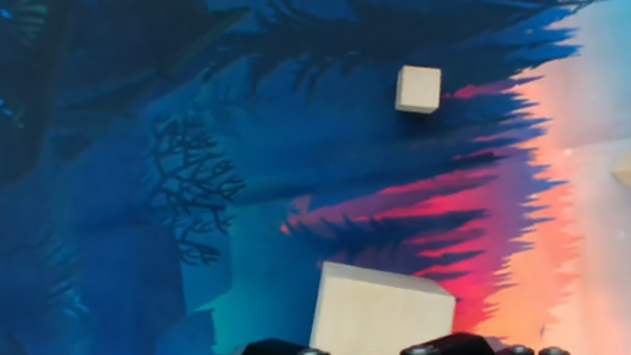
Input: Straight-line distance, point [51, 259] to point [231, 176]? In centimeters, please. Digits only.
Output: 9.8
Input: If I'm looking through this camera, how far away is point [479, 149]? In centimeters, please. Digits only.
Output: 33.0
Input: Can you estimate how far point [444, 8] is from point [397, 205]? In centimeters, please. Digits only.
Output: 10.9
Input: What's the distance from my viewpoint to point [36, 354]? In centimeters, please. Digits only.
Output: 32.6
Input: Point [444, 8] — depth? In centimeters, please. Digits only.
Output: 33.2
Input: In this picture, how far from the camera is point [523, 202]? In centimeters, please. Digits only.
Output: 33.0
